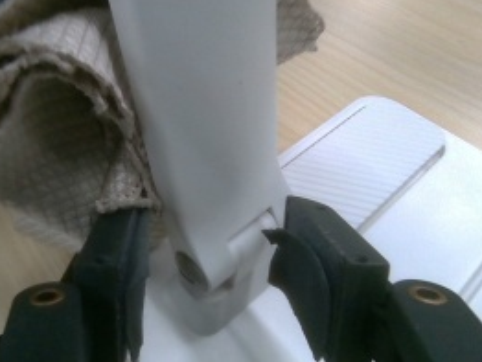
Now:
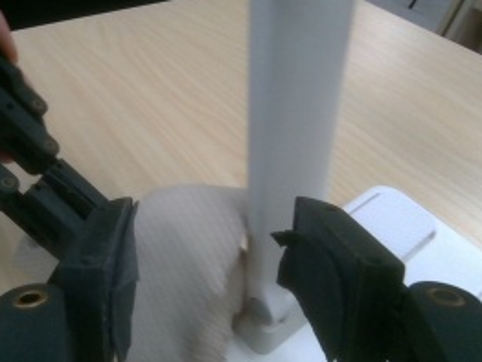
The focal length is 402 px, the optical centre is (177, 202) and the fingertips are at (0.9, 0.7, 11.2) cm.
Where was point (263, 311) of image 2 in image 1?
[196, 272]
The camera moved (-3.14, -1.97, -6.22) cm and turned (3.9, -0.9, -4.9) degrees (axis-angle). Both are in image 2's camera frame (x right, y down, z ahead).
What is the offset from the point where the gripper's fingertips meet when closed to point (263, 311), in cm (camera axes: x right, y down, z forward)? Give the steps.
Match in image 1: (196, 272)
Lens distortion: small
Without the rotation = (196, 272) rotated by (-3.9, 0.9, 4.9) degrees = (195, 302)
Disparity in x = 195 - 263 = -68 px
Pixels from centre = 195 - 177 = 18 px
Depth = (focal length * move right - pixels from centre * move ahead) / disparity = (402 * (-3.14) - 18 * (-6.22)) / (-68) = (-1262.28 - (-111.96)) / (-68) = -1150.32 / (-68) = 16.9 cm
Right of the camera = (x - centre x) * depth / focal length = (263 - 177) * 16.9 / 402 = 3.6 cm
Down from the camera = (y - centre y) * depth / focal length = (311 - 202) * 16.9 / 402 = 4.6 cm
From the fingertips = (right, down, depth) - fingertips = (3.6, 4.6, 16.9) - (0.9, 0.7, 11.2) = (2.7, 3.9, 5.7) cm
Would closing now pinch that exact spot? no
